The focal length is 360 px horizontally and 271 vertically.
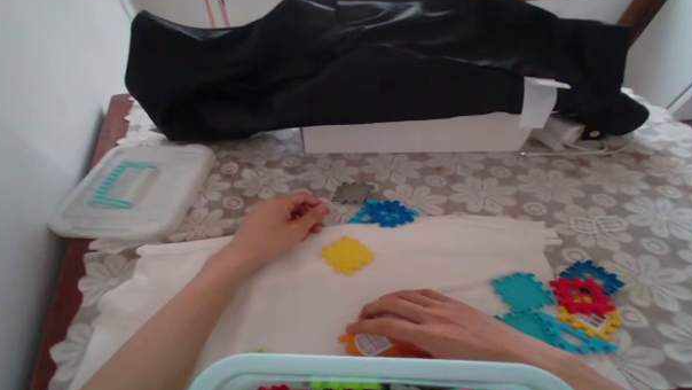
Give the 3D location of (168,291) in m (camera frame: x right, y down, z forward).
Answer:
(-0.203, 0.145, 0.387)

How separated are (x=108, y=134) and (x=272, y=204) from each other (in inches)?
18.21

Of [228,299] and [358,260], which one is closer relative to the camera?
[228,299]

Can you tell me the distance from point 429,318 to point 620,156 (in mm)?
513

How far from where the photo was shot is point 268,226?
381mm

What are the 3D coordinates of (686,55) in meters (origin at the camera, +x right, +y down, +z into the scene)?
(1.611, -0.866, 1.948)

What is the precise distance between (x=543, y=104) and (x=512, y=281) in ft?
0.966

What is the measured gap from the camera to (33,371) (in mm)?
325

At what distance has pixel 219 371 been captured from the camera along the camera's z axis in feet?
0.684

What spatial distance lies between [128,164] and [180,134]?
0.333 feet

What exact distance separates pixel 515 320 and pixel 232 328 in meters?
0.296

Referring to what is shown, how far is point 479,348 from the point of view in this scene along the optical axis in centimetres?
29.3

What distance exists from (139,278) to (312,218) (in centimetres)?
21.9

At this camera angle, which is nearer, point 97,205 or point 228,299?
point 228,299

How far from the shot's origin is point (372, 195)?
515 millimetres

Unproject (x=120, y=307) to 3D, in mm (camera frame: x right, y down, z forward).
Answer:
(-245, 161, 363)

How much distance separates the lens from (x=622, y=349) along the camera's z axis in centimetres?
35.7

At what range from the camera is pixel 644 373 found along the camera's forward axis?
0.340 meters

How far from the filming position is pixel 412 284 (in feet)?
1.339

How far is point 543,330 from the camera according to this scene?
1.197 feet

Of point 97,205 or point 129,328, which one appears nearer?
point 129,328
